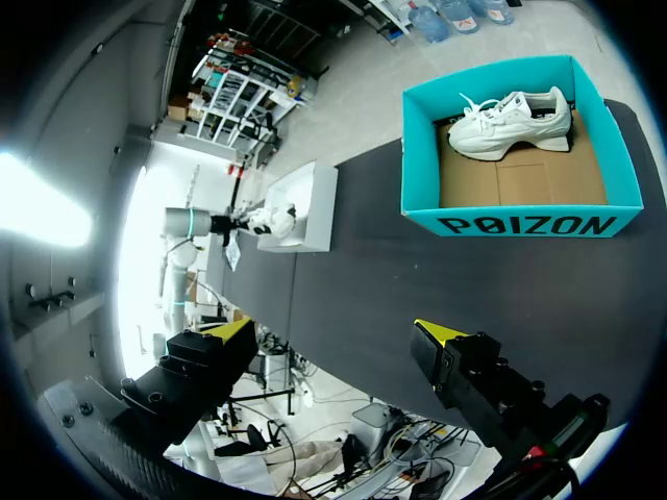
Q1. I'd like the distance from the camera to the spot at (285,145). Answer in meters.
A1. roughly 3.240 m

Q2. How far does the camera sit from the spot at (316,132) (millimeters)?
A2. roughly 2534 mm

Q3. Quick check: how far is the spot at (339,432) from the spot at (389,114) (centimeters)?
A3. roughly 283.4 cm

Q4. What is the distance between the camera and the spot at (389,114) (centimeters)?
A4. roughly 164.9 cm

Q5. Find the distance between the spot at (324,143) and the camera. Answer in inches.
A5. roughly 91.9 in

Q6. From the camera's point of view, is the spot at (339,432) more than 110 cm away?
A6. yes

